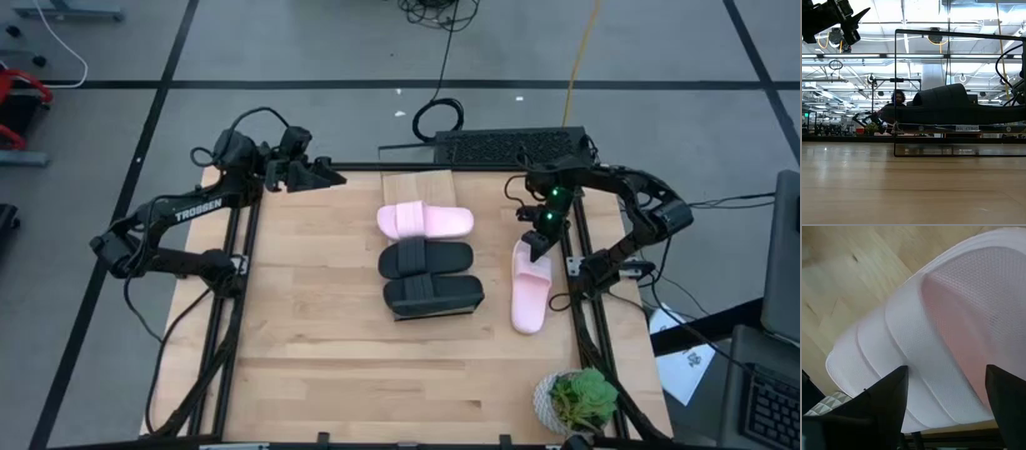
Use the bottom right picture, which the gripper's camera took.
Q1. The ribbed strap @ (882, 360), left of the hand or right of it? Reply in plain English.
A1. Horizontally, the ribbed strap @ (882, 360) is offset from the gripper to the left.

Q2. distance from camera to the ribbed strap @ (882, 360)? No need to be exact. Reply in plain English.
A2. In camera coordinates, the ribbed strap @ (882, 360) has a depth of 5 inches.

